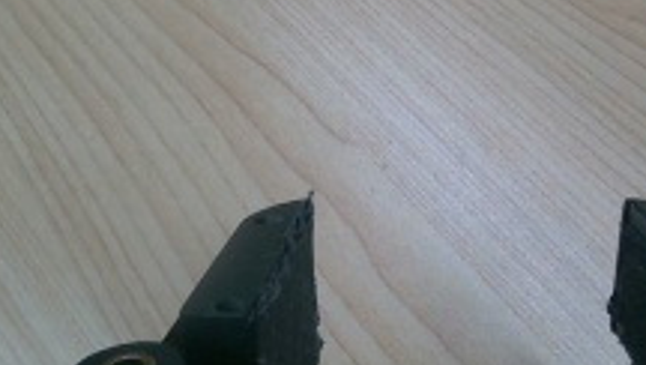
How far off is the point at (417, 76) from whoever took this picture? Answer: 19.2 centimetres
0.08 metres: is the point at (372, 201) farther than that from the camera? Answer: Yes
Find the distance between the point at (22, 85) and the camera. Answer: 22.6 centimetres
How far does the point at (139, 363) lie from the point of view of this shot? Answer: 6.8 centimetres
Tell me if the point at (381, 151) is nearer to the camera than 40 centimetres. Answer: Yes
